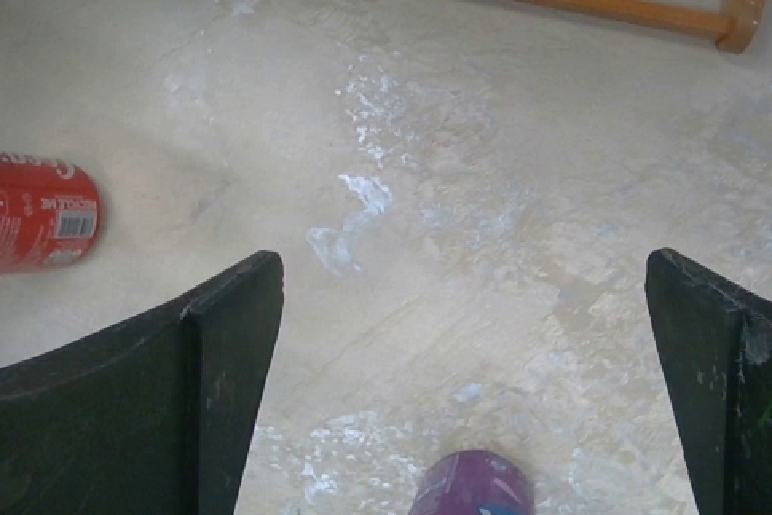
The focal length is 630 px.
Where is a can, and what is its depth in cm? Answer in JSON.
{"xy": [23, 214], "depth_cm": 30.4}
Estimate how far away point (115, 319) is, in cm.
36.9
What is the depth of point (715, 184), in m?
0.35
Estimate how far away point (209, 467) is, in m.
0.11
